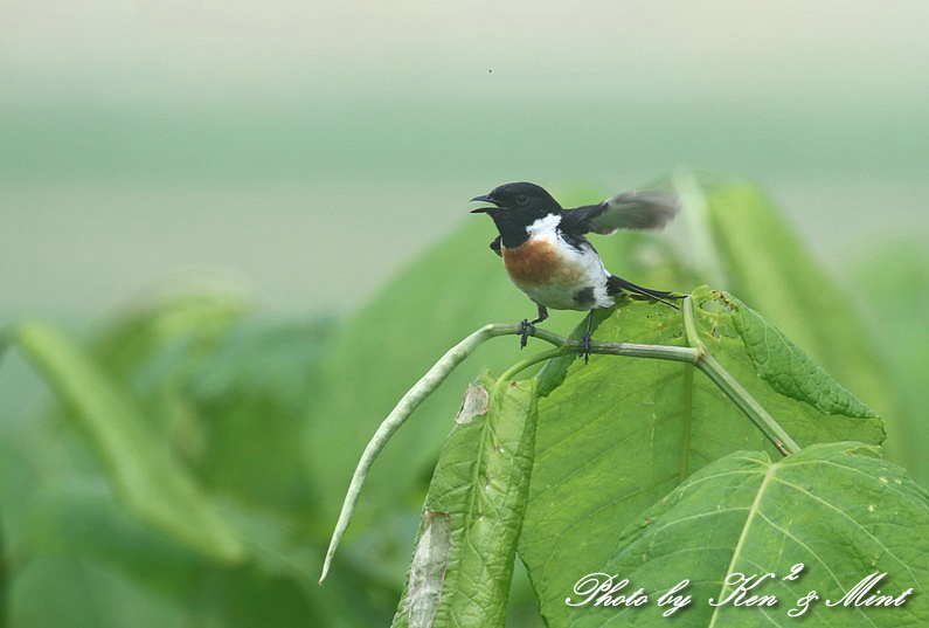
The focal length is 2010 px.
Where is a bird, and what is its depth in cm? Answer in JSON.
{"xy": [567, 249], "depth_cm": 106.7}
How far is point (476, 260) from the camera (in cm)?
158.0
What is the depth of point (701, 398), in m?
1.128
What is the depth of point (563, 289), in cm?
106.8
